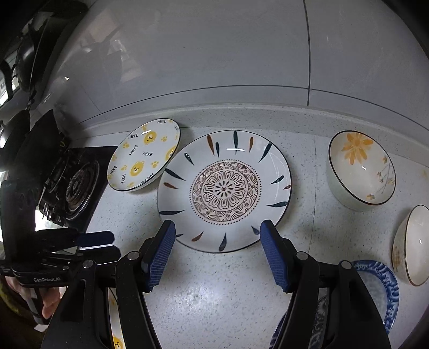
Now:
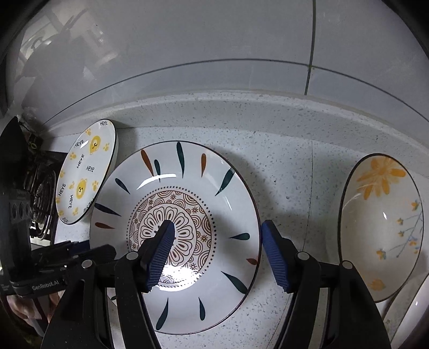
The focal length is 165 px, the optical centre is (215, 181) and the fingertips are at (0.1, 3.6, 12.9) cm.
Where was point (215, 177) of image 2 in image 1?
[259, 150]
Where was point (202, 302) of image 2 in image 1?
[254, 227]
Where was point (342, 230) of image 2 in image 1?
[342, 179]
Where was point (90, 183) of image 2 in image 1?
[148, 163]
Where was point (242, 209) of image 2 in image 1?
[278, 165]
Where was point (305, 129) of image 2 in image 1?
[309, 127]
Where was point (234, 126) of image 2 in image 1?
[265, 127]
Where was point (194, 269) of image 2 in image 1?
[247, 207]
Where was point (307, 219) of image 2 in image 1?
[315, 176]
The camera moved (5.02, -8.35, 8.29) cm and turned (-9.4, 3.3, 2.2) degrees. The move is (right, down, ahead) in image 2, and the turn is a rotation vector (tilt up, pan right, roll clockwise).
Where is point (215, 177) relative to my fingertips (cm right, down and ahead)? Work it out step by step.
Same point in image 1: (259, 150)
Lens distortion: small
With the camera's turn undone = (259, 150) rotated by (9.4, -3.3, -2.2) degrees = (249, 120)
Shift in y = 120 - 177 = -57 px
Pixels from centre = 120 - 181 = -61 px
Depth = (focal length × move down - pixels from centre × move ahead) / shift = (165 × (-8.35) - (-61) × 8.29) / (-57) = (-1377.75 - (-505.69)) / (-57) = -872.06 / (-57) = 15.3 cm
Right of the camera = (x - centre x) × depth / focal length = (215 - 215) × 15.3 / 165 = 0.0 cm
Down from the camera = (y - centre y) × depth / focal length = (177 - 181) × 15.3 / 165 = -0.4 cm
From the fingertips = (right, down, depth) - fingertips = (0.0, -0.4, 15.3) - (0.1, 3.6, 12.9) = (-0.1, -4.0, 2.4) cm
Between the fingers? no
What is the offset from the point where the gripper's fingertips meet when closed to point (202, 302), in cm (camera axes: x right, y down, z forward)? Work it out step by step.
Same point in image 1: (254, 227)
Lens distortion: too large to triangulate
Estimated depth ≈ 11.4 cm
Right of the camera ≈ -1.1 cm
Down from the camera ≈ 10.5 cm
From the fingertips = (right, down, depth) - fingertips = (-1.1, 10.5, 11.4) - (0.1, 3.6, 12.9) = (-1.2, 6.9, -1.5) cm
Between the fingers? no
